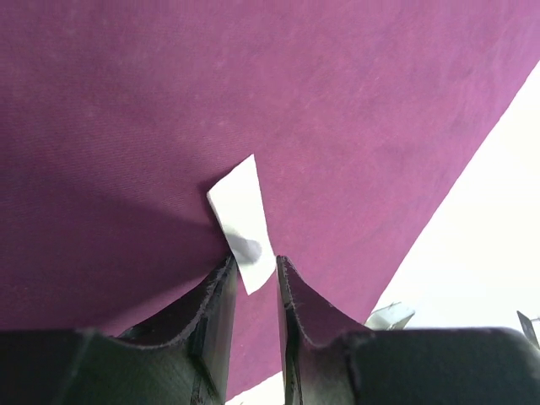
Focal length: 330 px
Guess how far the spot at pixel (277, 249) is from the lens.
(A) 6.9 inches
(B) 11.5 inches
A

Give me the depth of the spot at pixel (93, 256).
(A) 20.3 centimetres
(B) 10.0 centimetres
B

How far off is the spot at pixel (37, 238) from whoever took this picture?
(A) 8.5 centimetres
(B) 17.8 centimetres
A

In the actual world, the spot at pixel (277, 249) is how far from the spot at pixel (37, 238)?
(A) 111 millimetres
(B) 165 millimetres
A

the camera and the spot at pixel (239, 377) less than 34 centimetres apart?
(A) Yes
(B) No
A

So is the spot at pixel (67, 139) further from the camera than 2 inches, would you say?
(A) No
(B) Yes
B

